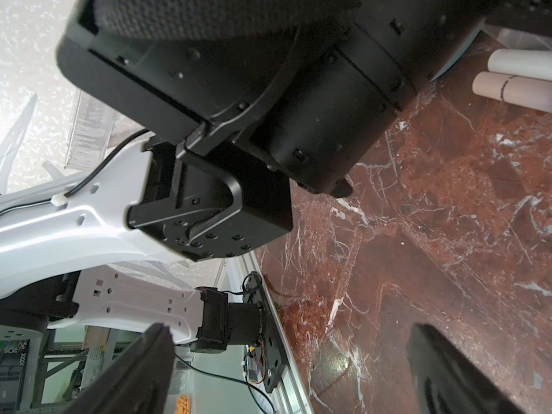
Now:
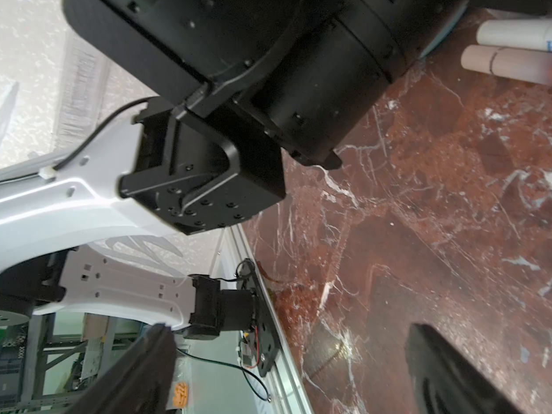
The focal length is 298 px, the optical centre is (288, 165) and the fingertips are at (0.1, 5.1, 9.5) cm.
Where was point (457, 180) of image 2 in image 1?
[468, 203]
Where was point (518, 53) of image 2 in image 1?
[529, 82]
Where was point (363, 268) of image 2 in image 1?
[373, 287]
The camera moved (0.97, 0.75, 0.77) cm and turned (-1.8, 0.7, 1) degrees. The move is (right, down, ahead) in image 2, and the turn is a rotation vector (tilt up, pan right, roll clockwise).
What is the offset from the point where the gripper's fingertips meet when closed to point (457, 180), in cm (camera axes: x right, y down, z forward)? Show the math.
In image 1: (468, 203)
Lens distortion: small, but non-square pixels can throw off triangulation
Estimated depth ≈ 25.0 cm
Right of the camera = (x − centre x) × depth ÷ focal length = (457 − 288) × 25.0 ÷ 298 = 14.2 cm
Down from the camera = (y − centre y) × depth ÷ focal length = (180 − 165) × 25.0 ÷ 298 = 1.3 cm
Offset = (right, down, depth) − fingertips = (14.2, 1.3, 25.0) − (0.1, 5.1, 9.5) = (14.1, -3.8, 15.5) cm
Is that point where the fingertips would close? no
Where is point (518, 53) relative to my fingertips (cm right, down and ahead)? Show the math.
In image 1: (529, 82)
Lens distortion: small, but non-square pixels can throw off triangulation
Estimated depth ≈ 21.0 cm
Right of the camera ≈ 16.3 cm
Down from the camera ≈ -7.4 cm
Offset = (right, down, depth) − fingertips = (16.3, -7.4, 21.0) − (0.1, 5.1, 9.5) = (16.2, -12.5, 11.5) cm
Is that point where the fingertips would close? no
